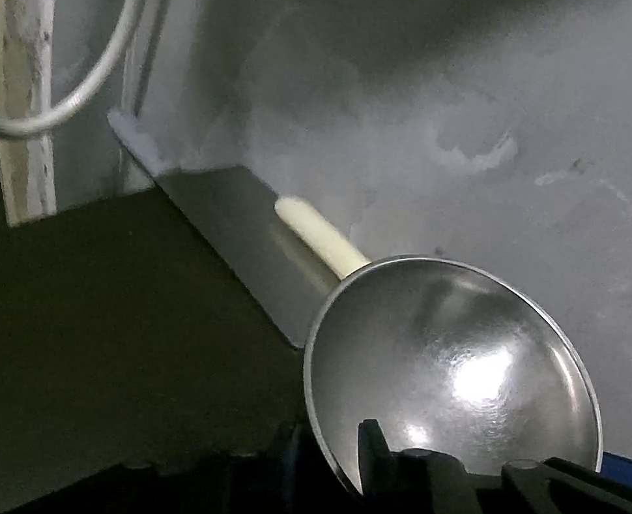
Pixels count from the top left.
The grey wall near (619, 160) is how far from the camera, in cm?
I'd say 18.2 cm.
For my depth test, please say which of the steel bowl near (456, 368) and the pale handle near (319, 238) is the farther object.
My answer is the pale handle.
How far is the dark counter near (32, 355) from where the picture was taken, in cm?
Depth: 20.6 cm.
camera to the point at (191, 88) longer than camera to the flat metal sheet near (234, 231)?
yes
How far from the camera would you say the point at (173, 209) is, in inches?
12.6 in, roughly.
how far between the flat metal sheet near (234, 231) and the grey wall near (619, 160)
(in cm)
Best guess: 22.7 cm.
